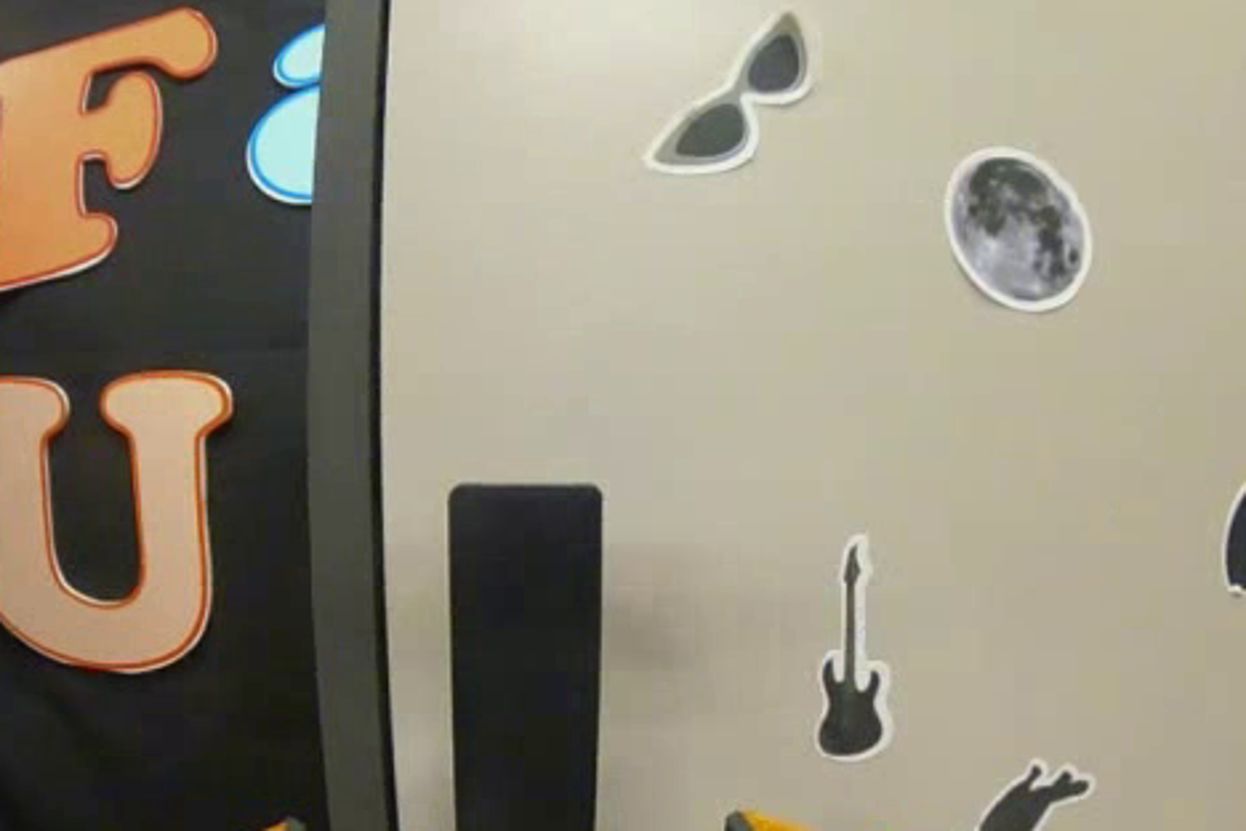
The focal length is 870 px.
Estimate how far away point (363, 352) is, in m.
0.182
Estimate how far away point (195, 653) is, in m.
0.745
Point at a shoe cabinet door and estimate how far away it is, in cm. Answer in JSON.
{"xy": [882, 464], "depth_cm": 18.5}
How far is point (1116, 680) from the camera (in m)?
0.186
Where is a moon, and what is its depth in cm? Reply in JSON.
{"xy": [1015, 227], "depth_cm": 18.2}
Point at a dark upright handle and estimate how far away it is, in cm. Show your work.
Pixel: (525, 739)
Endpoints: (453, 743), (597, 743)
Apparent size = 597 - 453 = 144 px
True size ≈ 3.0 cm
Depth = focal length * true size / apparent size = 870 * 3.0 / 144 = 18.1 cm
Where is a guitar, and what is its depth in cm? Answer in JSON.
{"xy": [850, 653], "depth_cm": 18.8}
